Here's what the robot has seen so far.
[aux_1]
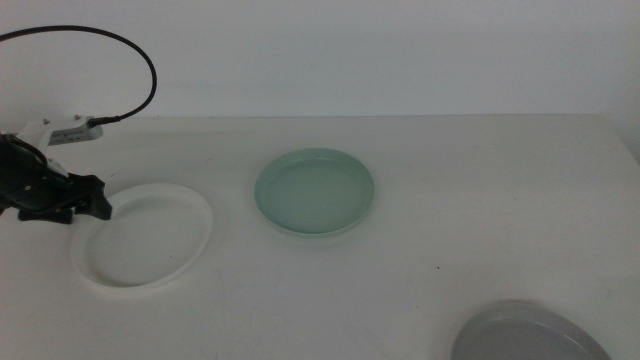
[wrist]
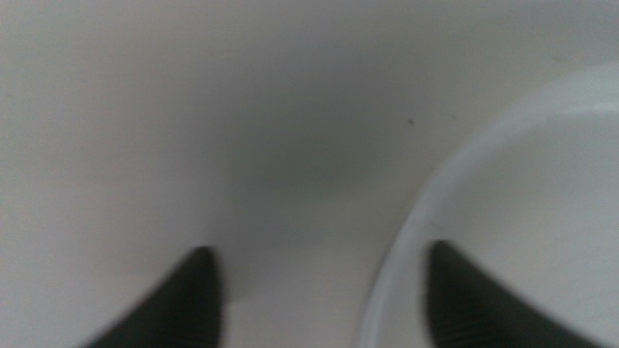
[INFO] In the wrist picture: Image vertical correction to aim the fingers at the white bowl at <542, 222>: up
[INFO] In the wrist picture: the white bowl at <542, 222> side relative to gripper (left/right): right
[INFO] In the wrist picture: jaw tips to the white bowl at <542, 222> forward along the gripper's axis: 1.3 cm
